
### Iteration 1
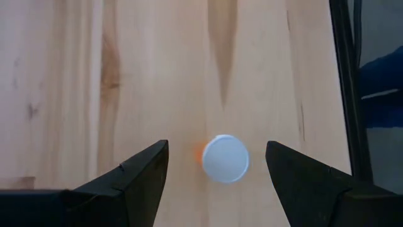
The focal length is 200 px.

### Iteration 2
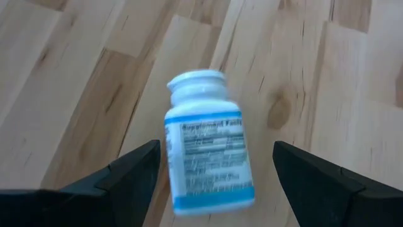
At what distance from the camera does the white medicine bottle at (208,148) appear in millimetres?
116 millimeters
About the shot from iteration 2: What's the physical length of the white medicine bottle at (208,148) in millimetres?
83 millimeters
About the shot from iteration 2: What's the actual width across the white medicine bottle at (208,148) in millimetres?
46 millimeters
